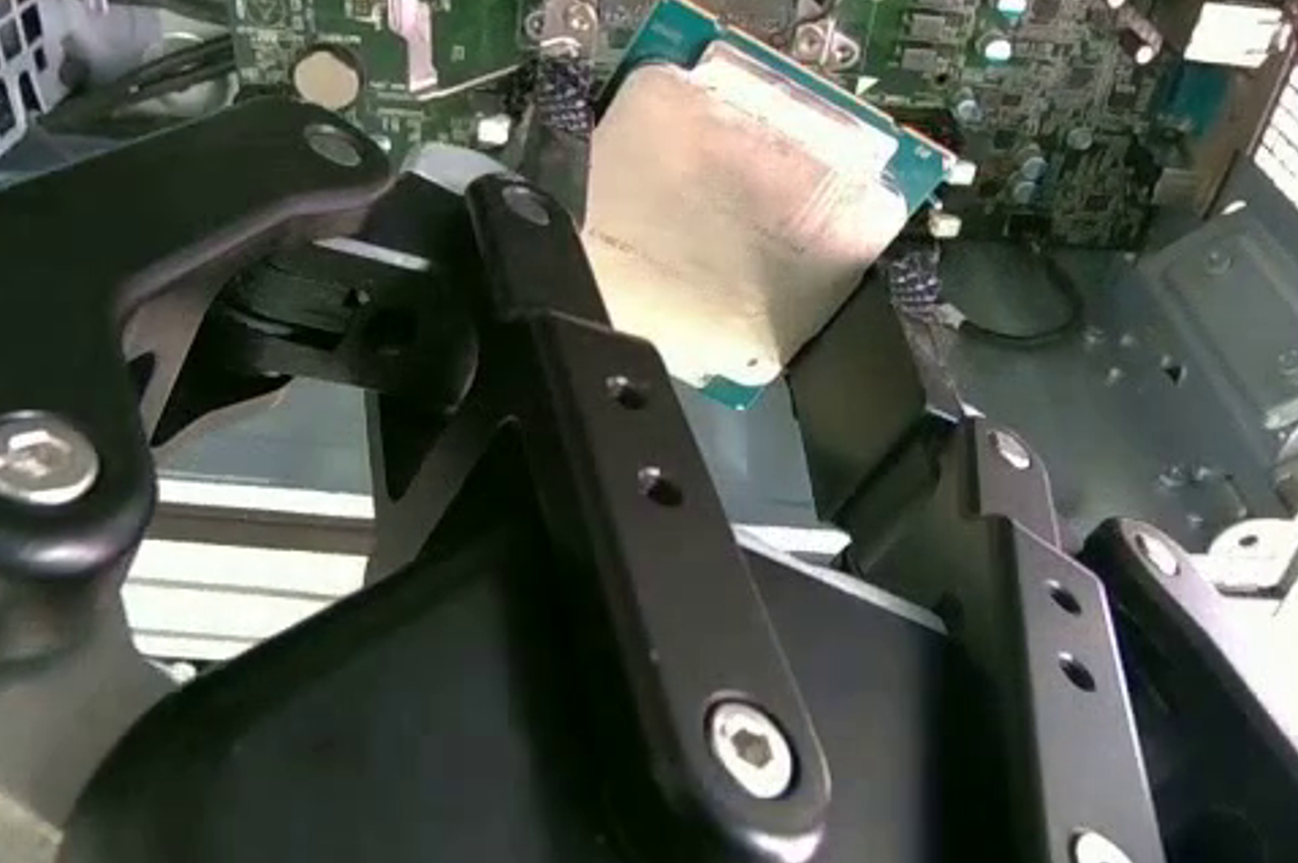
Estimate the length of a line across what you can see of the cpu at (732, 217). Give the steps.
Actual size: about 4.2 cm
Opposite edges: (593, 136), (853, 287)
Size in pixels = sqrt((853 - 593)^2 + (287 - 136)^2) = 301 px
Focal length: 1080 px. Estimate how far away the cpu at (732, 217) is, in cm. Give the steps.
Distance = focal length * actual size / size in pixels = 1080 * 4.2 / 301 = 15.1 cm
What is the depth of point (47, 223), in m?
0.08
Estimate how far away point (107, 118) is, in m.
0.36
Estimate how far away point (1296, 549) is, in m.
0.25
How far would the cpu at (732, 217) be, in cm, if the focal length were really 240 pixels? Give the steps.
Distance = focal length * actual size / size in pixels = 240 * 4.2 / 301 = 3.3 cm
